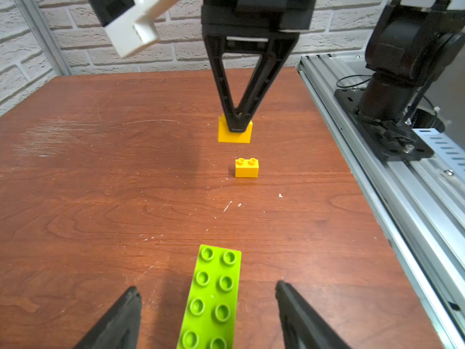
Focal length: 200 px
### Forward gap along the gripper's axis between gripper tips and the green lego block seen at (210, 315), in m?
0.007 meters

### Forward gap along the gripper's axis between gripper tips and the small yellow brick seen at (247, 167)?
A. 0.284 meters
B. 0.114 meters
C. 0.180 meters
C. 0.180 meters

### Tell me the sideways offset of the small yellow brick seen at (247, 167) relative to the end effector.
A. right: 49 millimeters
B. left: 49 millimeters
A. right: 49 millimeters

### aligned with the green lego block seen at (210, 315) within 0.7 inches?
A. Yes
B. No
B. No

